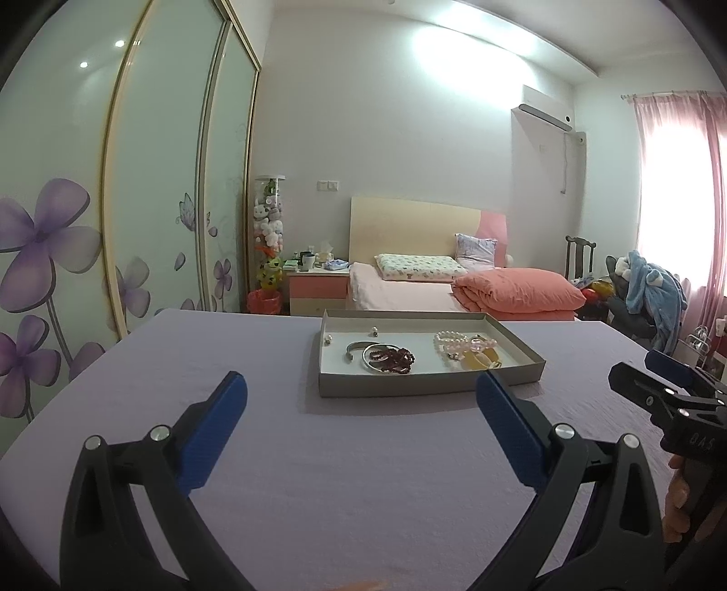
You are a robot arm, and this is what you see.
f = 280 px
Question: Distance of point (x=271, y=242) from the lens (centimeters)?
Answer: It's 208.0 cm away.

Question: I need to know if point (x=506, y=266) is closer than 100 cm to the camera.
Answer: nope

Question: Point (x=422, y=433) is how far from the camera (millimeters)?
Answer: Looks like 269 mm.

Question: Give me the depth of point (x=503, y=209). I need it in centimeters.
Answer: Roughly 241.6 cm from the viewpoint.

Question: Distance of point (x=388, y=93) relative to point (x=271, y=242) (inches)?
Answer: About 65.6 in apart.

